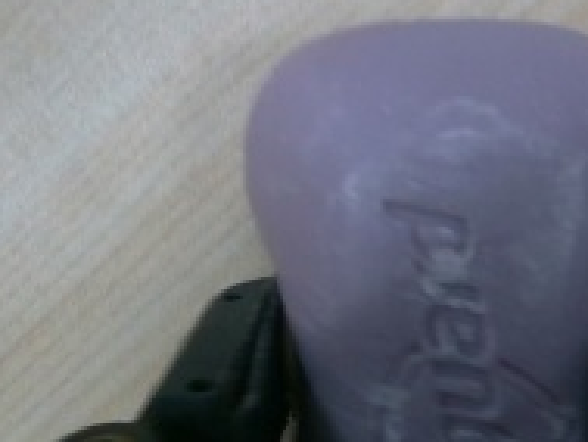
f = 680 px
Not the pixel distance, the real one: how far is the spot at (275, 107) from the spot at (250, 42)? 3.1 centimetres.
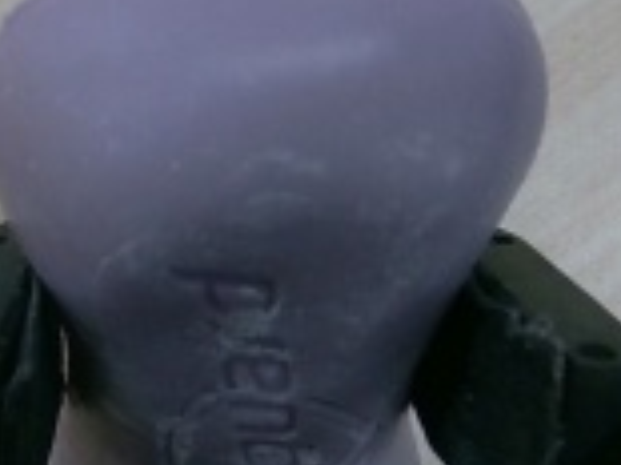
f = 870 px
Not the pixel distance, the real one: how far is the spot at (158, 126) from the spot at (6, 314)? 2.3 centimetres.
